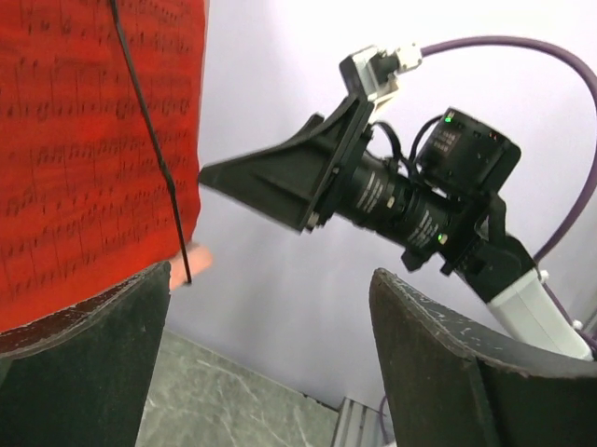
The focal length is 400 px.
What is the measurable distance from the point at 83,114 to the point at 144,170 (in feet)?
0.198

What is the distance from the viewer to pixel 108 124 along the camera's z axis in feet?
0.741

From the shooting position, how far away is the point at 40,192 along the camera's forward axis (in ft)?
0.636

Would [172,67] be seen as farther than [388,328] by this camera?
Yes

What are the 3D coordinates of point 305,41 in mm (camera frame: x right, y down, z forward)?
(11, -310, 686)

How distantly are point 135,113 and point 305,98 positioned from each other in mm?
505

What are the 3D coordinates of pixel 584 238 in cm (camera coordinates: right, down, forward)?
(47.1, 2.6, 67.3)

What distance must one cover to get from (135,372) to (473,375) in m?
0.090

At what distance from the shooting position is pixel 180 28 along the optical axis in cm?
26.2

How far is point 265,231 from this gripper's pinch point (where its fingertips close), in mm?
653

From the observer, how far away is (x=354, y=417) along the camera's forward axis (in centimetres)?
82.4

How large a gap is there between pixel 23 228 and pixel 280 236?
0.614 meters

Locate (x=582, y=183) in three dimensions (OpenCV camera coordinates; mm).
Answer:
(453, -63, 651)

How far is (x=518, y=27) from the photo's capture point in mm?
611

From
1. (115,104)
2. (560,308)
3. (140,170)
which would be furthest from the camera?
(560,308)

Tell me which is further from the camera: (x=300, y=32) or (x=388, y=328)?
(x=300, y=32)

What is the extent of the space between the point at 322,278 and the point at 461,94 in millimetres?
409

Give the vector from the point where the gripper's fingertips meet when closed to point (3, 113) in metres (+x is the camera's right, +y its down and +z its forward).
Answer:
(-0.117, -0.066, 0.020)

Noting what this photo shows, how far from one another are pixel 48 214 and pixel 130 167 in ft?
0.206

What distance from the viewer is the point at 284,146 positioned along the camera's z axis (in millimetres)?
274

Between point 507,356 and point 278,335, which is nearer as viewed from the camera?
point 507,356

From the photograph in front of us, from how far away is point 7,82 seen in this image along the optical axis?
168mm

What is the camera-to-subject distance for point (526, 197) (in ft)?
2.219

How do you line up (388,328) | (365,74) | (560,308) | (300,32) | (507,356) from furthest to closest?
(300,32) → (560,308) → (365,74) → (388,328) → (507,356)

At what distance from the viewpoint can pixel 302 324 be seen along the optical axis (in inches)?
33.00

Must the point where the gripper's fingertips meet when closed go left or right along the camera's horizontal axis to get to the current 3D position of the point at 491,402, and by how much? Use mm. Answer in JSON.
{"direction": "right", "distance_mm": 40}

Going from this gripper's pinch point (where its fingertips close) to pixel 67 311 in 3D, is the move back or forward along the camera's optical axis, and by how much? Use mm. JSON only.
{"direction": "back", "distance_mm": 53}
